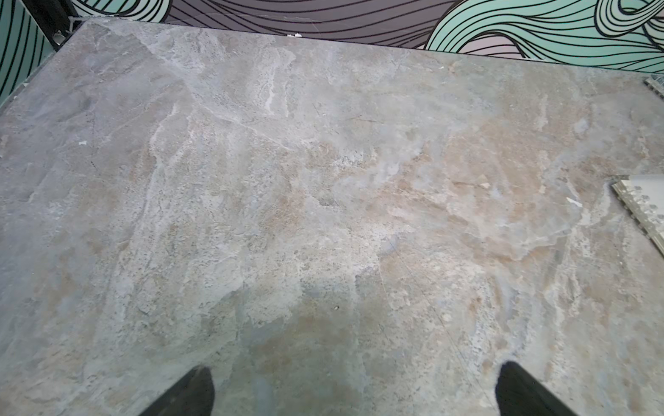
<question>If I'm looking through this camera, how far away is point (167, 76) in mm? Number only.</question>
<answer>295</answer>
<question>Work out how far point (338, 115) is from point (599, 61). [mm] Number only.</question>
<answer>440</answer>
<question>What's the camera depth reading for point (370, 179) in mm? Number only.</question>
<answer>232</answer>
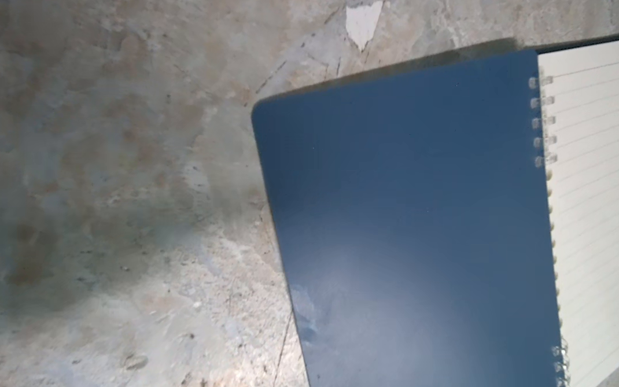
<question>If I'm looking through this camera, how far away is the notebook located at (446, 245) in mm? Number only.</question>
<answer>184</answer>
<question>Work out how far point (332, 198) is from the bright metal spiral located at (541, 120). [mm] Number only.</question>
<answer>134</answer>
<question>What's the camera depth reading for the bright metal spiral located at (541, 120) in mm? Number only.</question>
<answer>207</answer>
